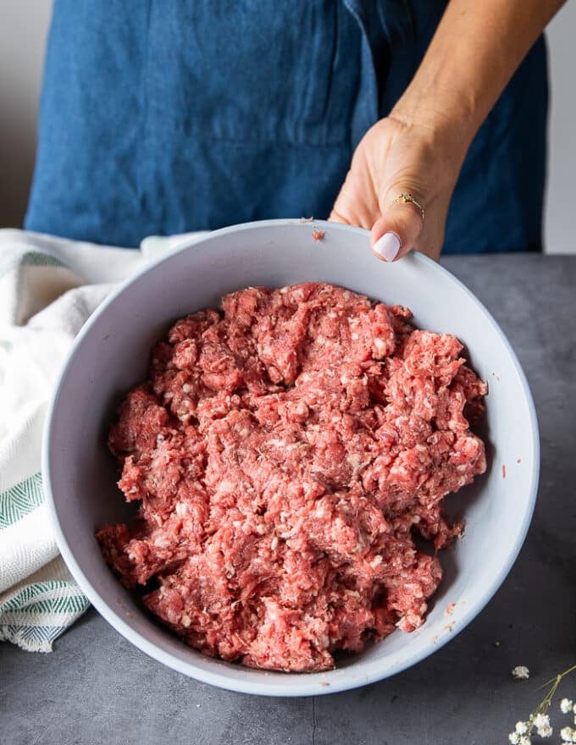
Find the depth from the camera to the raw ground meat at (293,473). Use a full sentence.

Seen from the camera, the raw ground meat at (293,473) lies at a depth of 62.3 cm.

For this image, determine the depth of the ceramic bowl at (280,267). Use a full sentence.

The range from the camera to the ceramic bowl at (280,267) is 68.0 cm.

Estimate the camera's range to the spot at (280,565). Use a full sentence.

The spot at (280,565) has a depth from the camera of 62.3 cm.

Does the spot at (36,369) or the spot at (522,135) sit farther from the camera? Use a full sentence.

Depth comparison of the spot at (36,369) and the spot at (522,135): the farther is the spot at (522,135).

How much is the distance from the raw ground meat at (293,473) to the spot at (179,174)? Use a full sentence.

In the real scene, the raw ground meat at (293,473) and the spot at (179,174) are separated by 34.0 cm, point to point.

